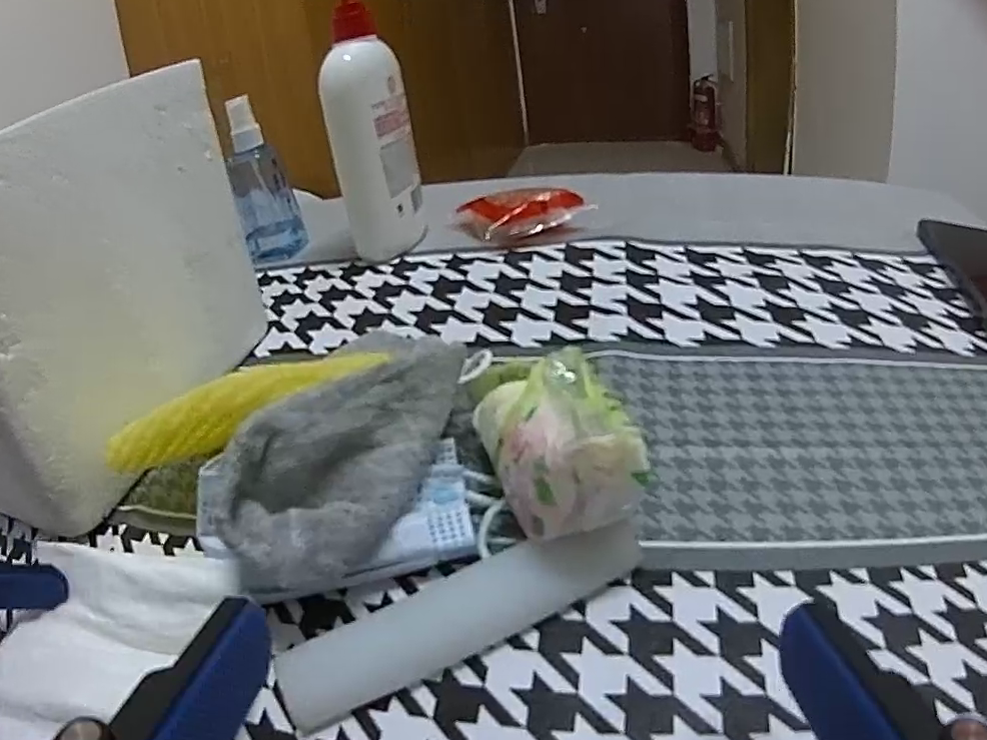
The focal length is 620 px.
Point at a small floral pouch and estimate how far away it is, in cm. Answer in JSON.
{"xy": [574, 447], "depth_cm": 14.7}
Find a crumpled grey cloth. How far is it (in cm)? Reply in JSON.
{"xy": [333, 467], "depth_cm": 16.5}
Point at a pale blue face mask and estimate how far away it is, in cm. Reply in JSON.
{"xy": [443, 522], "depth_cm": 17.6}
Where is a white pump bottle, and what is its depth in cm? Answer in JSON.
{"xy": [370, 146], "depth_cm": 33.7}
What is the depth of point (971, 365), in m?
0.233
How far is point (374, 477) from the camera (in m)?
0.170
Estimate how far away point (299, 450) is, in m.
0.154
